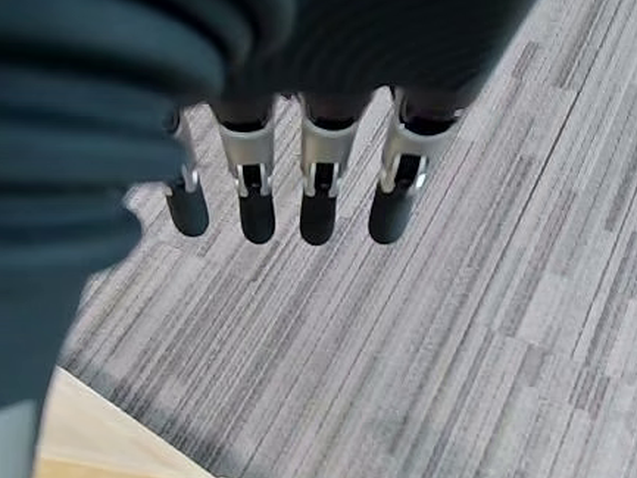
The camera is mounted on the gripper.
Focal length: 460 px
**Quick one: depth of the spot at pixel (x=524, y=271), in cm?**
73.9cm

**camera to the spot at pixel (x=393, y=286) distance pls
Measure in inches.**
29.2in

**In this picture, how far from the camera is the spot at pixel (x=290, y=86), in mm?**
94mm

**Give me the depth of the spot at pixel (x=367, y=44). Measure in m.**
0.088m

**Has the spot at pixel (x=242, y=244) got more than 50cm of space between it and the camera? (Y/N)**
Y

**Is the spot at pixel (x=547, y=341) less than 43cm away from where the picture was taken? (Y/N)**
N

